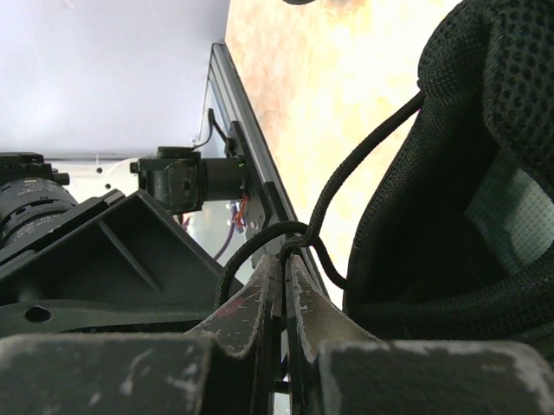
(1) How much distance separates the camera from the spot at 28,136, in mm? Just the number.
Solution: 749
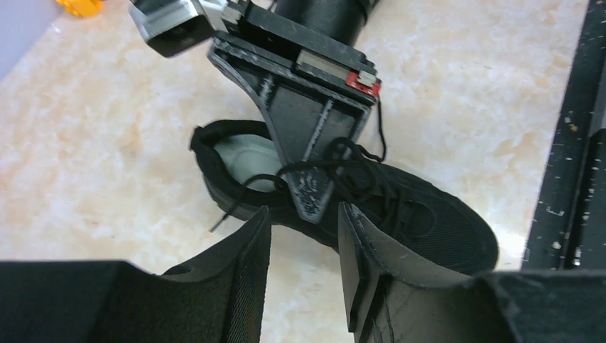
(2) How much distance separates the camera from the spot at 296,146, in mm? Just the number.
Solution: 195
